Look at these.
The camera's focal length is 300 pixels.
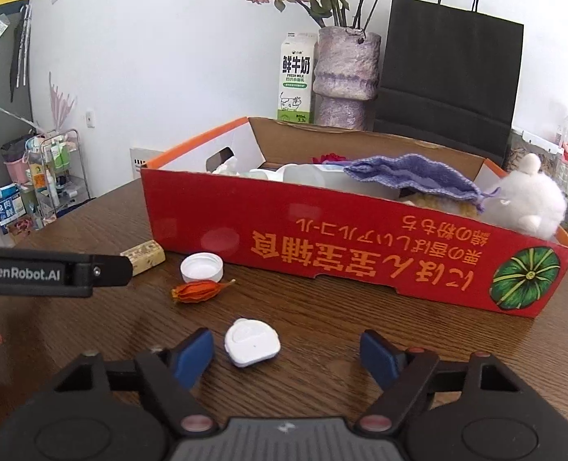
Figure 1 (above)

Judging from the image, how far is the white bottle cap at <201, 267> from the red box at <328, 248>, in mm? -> 87
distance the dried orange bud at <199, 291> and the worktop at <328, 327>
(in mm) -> 83
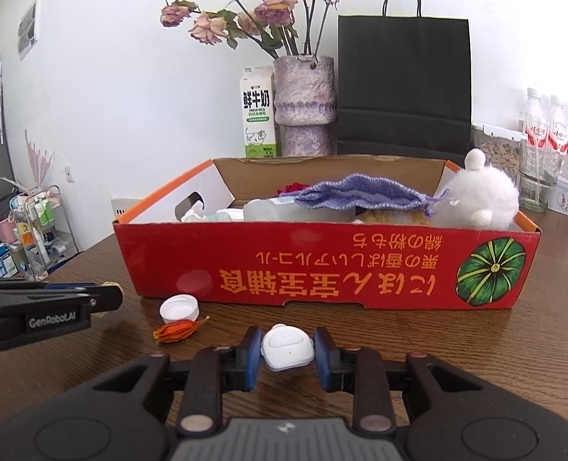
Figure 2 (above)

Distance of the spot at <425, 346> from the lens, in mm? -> 173
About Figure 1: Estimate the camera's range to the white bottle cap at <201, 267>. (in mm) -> 205
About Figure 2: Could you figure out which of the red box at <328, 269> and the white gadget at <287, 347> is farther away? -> red box
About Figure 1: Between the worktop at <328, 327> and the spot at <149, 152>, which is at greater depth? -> spot at <149, 152>
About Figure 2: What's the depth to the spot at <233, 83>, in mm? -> 735
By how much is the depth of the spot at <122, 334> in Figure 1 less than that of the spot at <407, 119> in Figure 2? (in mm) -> 342
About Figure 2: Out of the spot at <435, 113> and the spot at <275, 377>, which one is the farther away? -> spot at <435, 113>
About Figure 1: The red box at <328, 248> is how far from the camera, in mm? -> 194
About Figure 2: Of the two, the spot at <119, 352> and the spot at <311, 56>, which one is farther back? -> spot at <311, 56>
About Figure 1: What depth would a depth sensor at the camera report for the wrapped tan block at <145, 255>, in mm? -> 212
